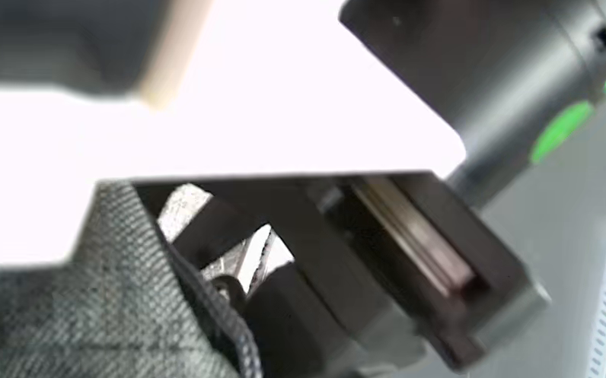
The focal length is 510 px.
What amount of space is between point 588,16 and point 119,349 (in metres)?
0.097

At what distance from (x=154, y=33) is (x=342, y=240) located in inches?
2.09

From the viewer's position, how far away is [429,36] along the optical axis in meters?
0.098

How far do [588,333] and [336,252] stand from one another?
0.643m

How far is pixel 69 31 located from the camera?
4.0 cm

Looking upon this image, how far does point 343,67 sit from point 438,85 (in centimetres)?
3.2

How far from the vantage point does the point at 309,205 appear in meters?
0.093

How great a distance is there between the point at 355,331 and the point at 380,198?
23 mm

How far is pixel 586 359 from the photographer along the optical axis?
0.623m

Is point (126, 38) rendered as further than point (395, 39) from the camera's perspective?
No

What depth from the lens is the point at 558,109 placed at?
10.4 cm

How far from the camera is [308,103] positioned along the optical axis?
0.065 m

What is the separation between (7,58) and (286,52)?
3.1 centimetres

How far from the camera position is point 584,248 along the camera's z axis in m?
0.628

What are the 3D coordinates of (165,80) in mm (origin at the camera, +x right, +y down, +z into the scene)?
(-13, -10, 48)

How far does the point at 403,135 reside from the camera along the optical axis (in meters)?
0.081

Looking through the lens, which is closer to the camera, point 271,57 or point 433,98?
point 271,57

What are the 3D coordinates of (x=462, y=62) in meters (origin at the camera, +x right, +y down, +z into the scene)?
(0.028, -0.021, 0.096)

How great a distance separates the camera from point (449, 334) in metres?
0.085

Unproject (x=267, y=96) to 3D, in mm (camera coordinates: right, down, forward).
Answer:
(-4, -10, 60)
